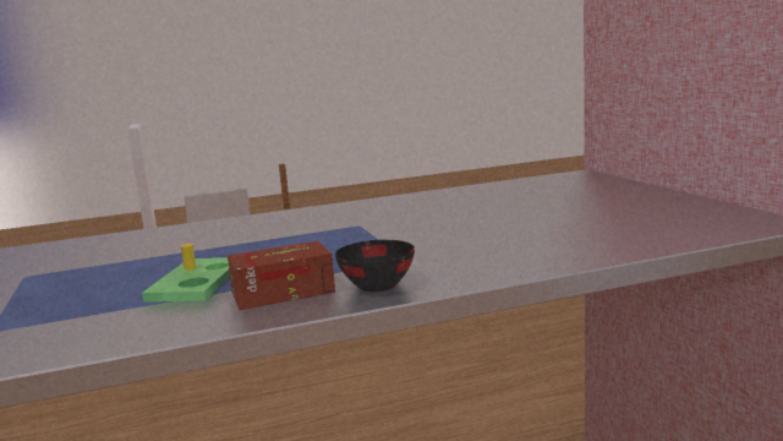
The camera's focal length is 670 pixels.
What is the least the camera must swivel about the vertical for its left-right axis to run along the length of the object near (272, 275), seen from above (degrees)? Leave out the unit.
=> 20
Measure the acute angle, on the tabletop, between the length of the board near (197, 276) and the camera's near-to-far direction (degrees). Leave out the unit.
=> 8
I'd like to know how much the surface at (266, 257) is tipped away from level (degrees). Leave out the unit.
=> 1
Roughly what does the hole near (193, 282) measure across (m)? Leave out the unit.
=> 0.04
